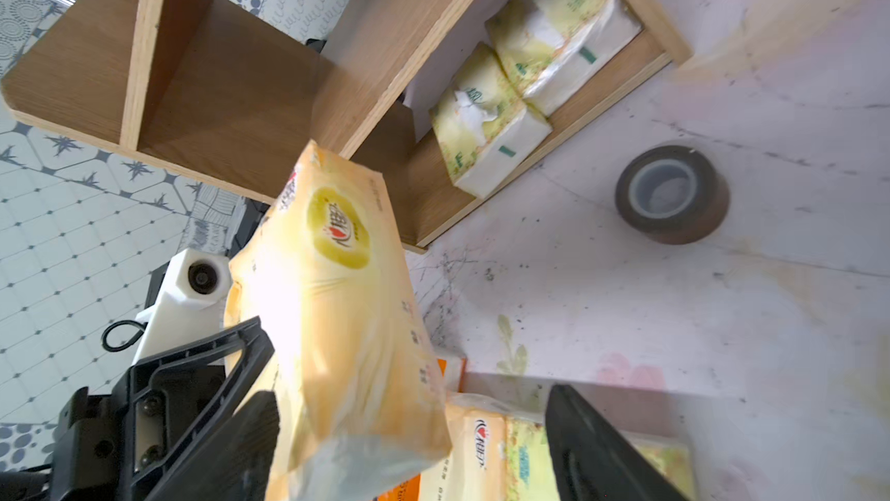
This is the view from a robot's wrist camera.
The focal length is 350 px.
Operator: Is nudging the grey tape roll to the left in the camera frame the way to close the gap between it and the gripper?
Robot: Yes
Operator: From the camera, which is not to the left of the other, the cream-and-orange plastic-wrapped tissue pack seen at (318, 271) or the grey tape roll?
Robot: The grey tape roll
